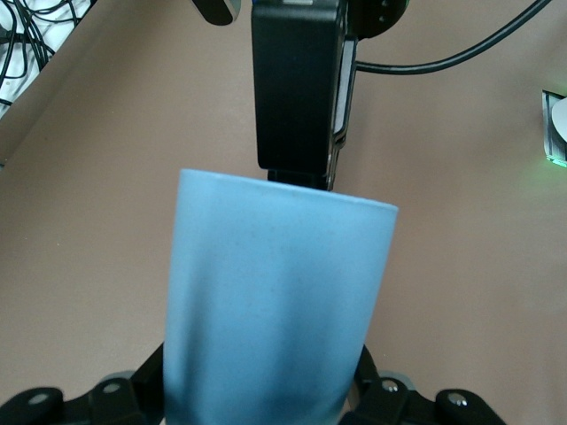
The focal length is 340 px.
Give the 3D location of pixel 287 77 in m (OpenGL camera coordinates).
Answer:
(0.001, 0.070, -0.173)

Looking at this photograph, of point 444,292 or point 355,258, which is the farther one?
point 444,292

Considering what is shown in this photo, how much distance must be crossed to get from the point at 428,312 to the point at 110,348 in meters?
0.44

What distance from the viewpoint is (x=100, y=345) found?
0.42 metres

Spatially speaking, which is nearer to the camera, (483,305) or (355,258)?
(355,258)

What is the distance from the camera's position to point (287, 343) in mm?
97

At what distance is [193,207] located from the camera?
0.09m

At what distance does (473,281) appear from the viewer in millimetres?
550

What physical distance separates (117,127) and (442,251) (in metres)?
0.56

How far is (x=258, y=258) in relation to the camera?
9.0 centimetres

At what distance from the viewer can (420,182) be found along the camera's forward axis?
60.2cm

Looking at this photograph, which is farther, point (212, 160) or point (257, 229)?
point (212, 160)

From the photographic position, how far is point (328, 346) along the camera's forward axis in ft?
0.33

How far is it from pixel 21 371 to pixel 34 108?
1.228ft

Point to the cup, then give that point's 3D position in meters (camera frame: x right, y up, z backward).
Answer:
(275, 310), at (-0.003, -0.026, -0.094)

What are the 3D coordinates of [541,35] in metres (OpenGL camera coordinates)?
(0.627, 0.443, -0.838)

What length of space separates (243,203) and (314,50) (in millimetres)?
110

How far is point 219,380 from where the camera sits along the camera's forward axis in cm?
9.9
